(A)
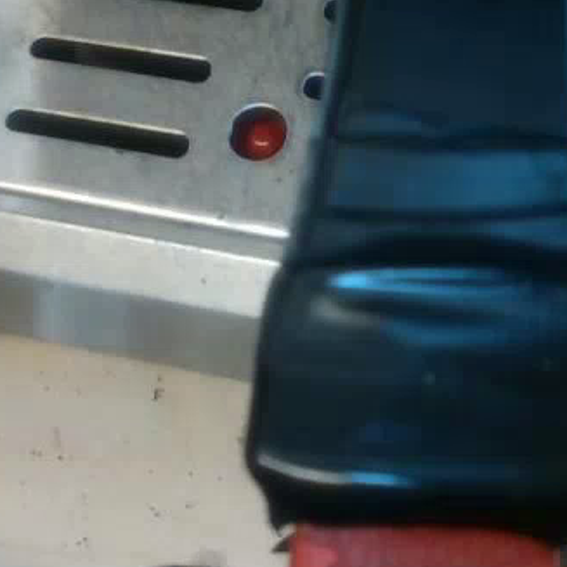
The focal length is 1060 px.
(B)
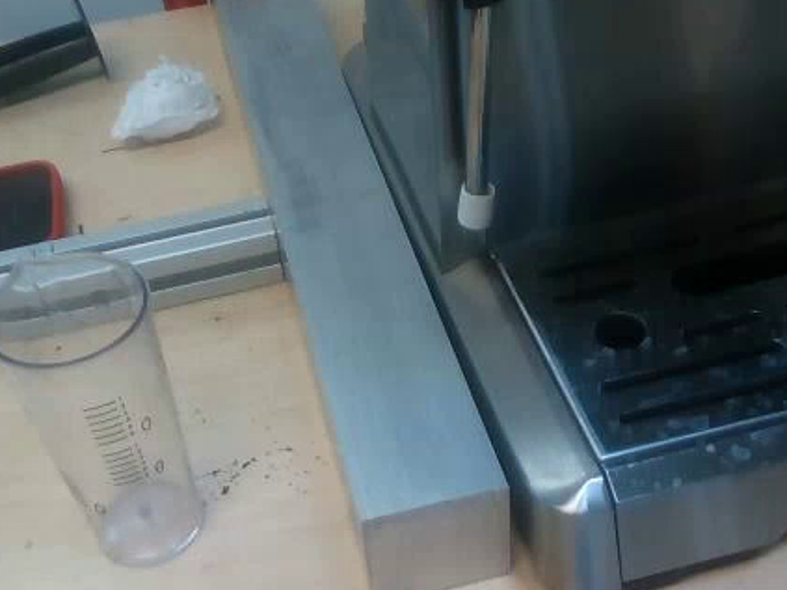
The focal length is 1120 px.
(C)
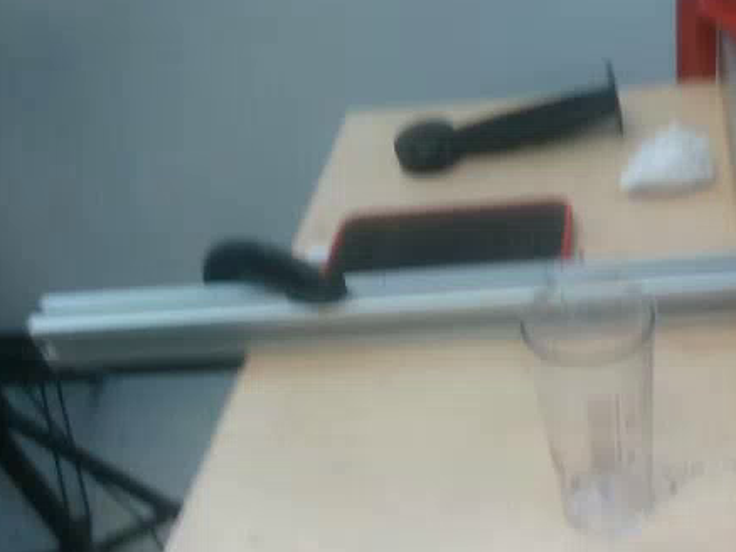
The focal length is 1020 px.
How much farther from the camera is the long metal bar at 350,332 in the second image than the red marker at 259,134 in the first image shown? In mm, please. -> 231 millimeters
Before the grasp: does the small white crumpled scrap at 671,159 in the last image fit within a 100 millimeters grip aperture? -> yes
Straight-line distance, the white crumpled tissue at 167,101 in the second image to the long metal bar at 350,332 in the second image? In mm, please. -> 245 millimeters
